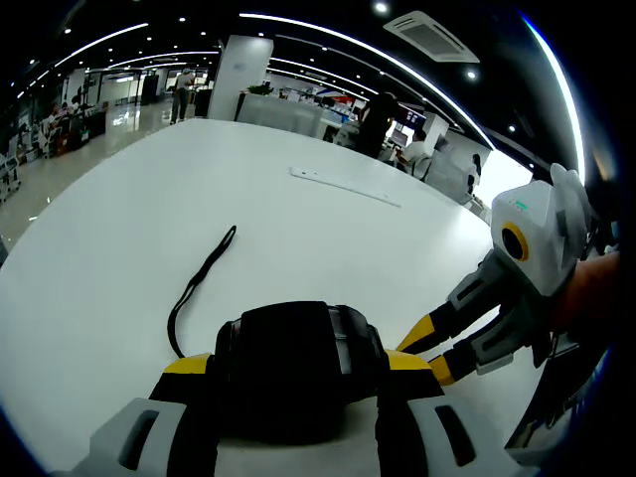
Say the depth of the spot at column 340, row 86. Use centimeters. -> 489.3 centimeters, roughly.
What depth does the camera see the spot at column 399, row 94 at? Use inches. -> 186.8 inches or so.
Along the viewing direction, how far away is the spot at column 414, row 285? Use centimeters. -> It's 26.6 centimeters away.
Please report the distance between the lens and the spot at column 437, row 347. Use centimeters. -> 19.1 centimeters.
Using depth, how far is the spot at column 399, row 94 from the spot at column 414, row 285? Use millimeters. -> Somewhere around 7283 millimeters.
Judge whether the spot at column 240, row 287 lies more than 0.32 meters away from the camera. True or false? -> false
